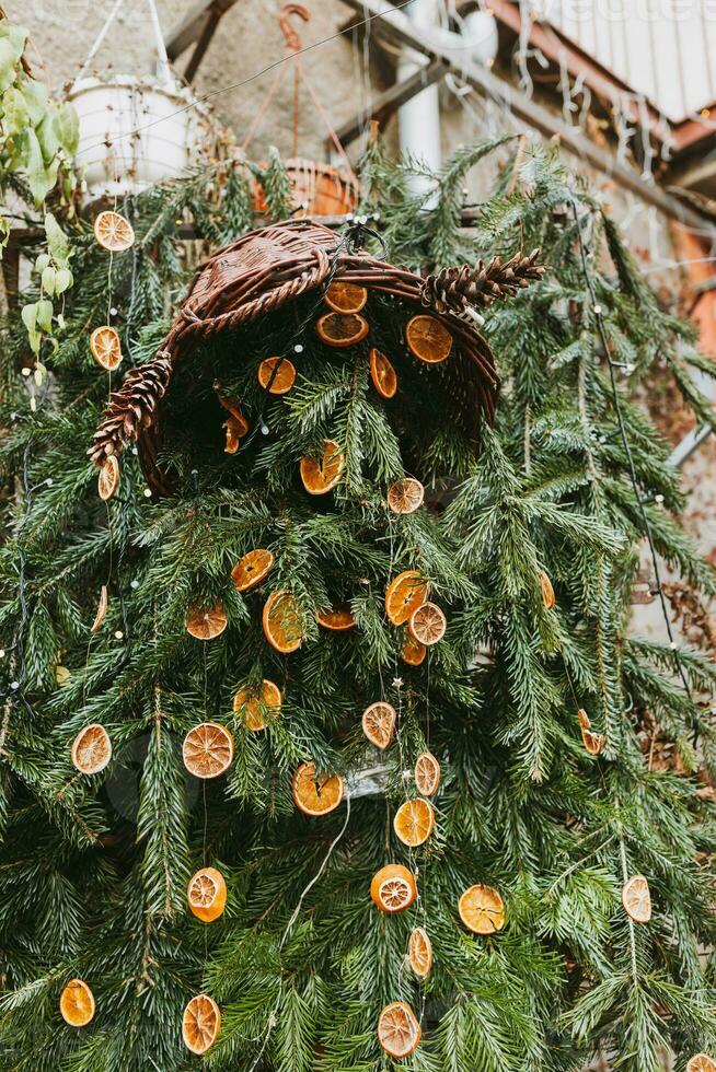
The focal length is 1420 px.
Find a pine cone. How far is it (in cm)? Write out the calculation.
Location: (481, 282)
Edge pixels: (422, 298), (545, 265)
Size in pixels = √((545 − 422)² + (298 − 265)²) = 127 px
Actual size ≈ 14.4 cm
Distance = focal length × actual size / size in pixels = 1420 × 14.4 / 127 = 161.0 cm
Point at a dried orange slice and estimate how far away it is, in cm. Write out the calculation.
Location: (283, 622)
Edge pixels: (278, 589), (287, 654)
Size in pixels = √((287 − 278)² + (654 − 589)²) = 66 px
Actual size ≈ 7.8 cm
Distance = focal length × actual size / size in pixels = 1420 × 7.8 / 66 = 167.8 cm
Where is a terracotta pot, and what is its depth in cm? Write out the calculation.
Location: (314, 189)
Edge pixels: (254, 188), (358, 191)
Size in pixels = √((358 − 254)² + (191 − 188)²) = 104 px
Actual size ≈ 16.7 cm
Distance = focal length × actual size / size in pixels = 1420 × 16.7 / 104 = 228.0 cm
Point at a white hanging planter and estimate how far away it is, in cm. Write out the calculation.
Location: (135, 134)
Edge pixels: (79, 143), (207, 119)
Size in pixels = √((207 − 79)² + (143 − 119)²) = 130 px
Actual size ≈ 19.5 cm
Distance = focal length × actual size / size in pixels = 1420 × 19.5 / 130 = 213.0 cm
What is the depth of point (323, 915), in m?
1.743
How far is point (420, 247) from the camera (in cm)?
214.0
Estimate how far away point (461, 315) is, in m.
1.672
